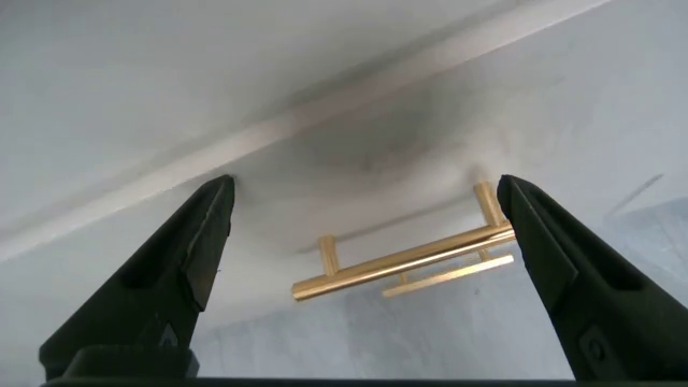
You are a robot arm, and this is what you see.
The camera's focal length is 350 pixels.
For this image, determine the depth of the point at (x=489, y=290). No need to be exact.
About 596 millimeters.
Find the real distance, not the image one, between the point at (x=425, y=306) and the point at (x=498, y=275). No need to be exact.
About 138 millimeters.
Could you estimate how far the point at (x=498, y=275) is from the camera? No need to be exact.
About 595 millimeters.
